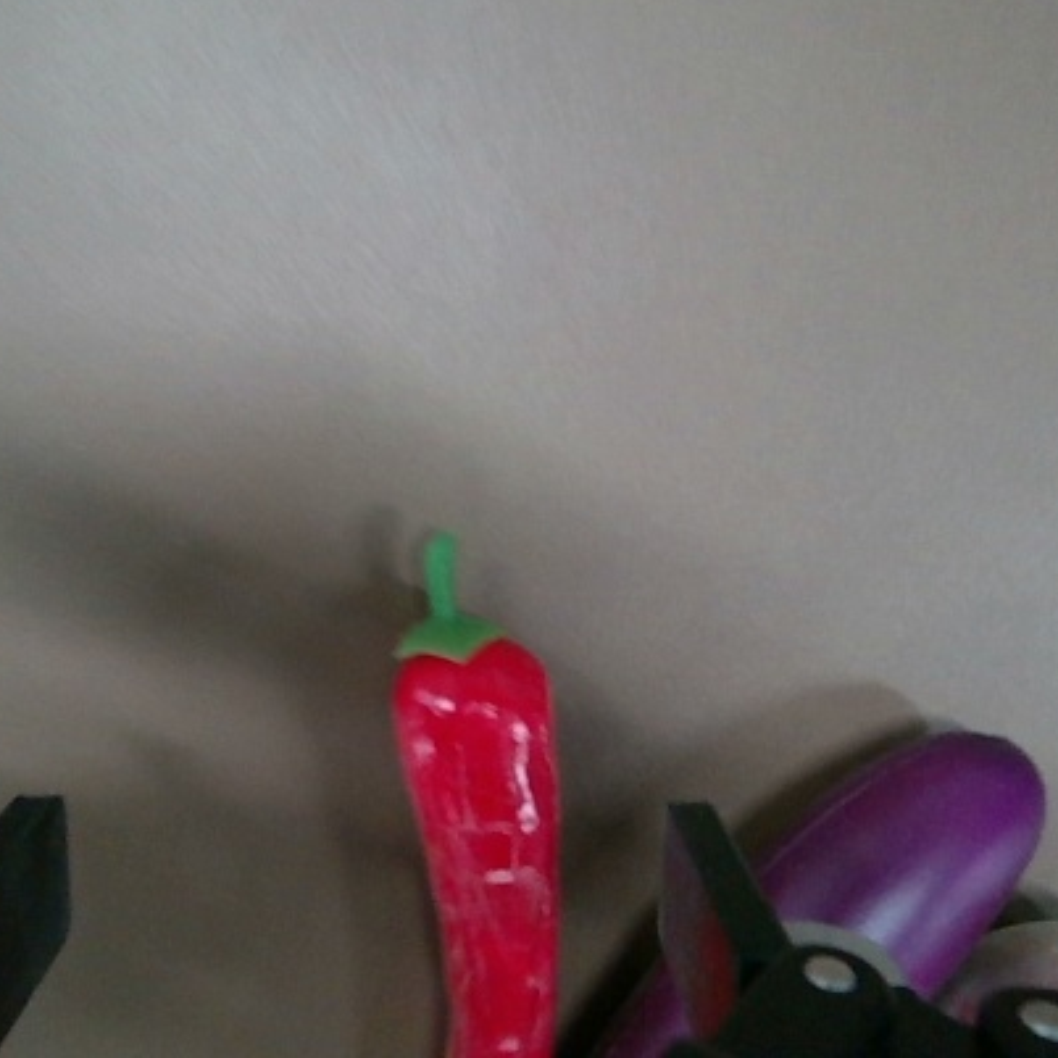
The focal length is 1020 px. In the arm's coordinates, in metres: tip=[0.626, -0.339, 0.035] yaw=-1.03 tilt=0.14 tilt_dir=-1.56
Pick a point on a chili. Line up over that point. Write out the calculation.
Chili: pixel (480, 838)
Going straight down, the gripper lands at: (354, 704)
Error right in the picture ≈ 0.021 m
Error up in the picture ≈ -0.016 m
Picture right, in the arm's axes = (cos(yaw), sin(yaw)) = (cos(-1.03), sin(-1.03)) = (0.515, -0.857)
Picture up, in the arm's axes = (-sin(yaw), cos(yaw)) = (0.857, 0.515)
Move = error right · picture right + error up · picture up = 0.021 · (0.515, -0.857) + (-0.016) · (0.857, 0.515) = (-0.003, -0.026) m
New position = tip + move = (0.626, -0.339) + (-0.003, -0.026) = (0.623, -0.365) m
Distance to move = √((-0.003)² + (-0.026)²) = 0.026 m
Already lined up (within 0.02 m)? 0.026 ≥ 0.02, so no
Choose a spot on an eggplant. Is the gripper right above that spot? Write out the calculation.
Eggplant: pixel (898, 859)
Going straight down, the gripper lands at: (354, 704)
Error right in the picture ≈ 0.103 m
Error up in the picture ≈ -0.025 m
Picture right, in the arm's axes = (cos(yaw), sin(yaw)) = (cos(-1.03), sin(-1.03)) = (0.515, -0.857)
Picture up, in the arm's axes = (-sin(yaw), cos(yaw)) = (0.857, 0.515)
Move = error right · picture right + error up · picture up = 0.103 · (0.515, -0.857) + (-0.025) · (0.857, 0.515) = (0.032, -0.101) m
New position = tip + move = (0.626, -0.339) + (0.032, -0.101) = (0.658, -0.440) m
Distance to move = √(0.032² + (-0.101)²) = 0.106 m
Lined up (within 0.02 m)? 0.106 ≥ 0.02, so no
